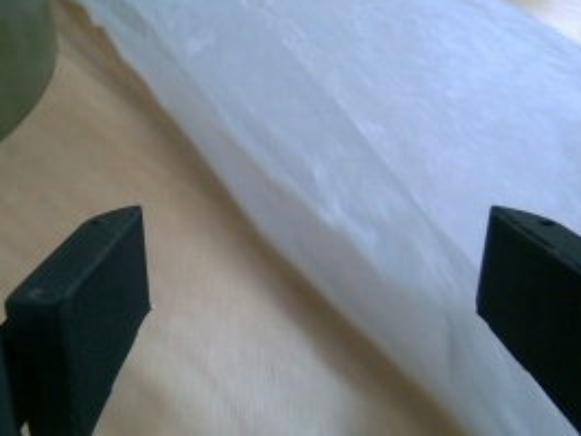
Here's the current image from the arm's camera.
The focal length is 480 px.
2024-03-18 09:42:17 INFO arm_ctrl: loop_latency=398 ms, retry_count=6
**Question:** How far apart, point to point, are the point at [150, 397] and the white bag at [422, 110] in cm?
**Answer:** It comes to 15.6 cm.

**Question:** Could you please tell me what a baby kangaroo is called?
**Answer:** A joey

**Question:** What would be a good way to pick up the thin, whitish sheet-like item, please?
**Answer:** Pinch an edge gently

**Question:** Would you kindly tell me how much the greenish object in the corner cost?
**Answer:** I'm sorry, but I can't tell its price from a photo.

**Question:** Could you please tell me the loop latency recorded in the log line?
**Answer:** The recorded loop latency is 398 ms.

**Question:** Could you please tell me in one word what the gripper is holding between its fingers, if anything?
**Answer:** Nothing

